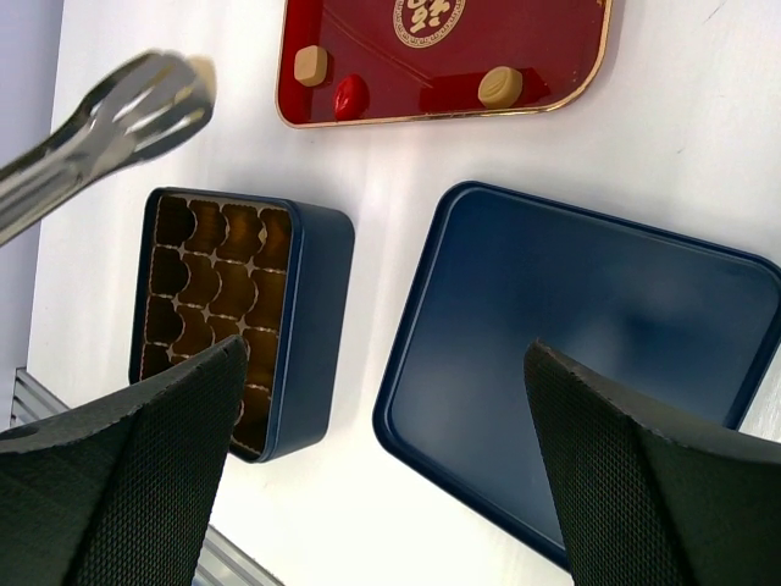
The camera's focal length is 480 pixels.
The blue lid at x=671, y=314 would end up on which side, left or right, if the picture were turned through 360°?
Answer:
Right
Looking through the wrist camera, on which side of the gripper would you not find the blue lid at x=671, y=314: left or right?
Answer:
Left
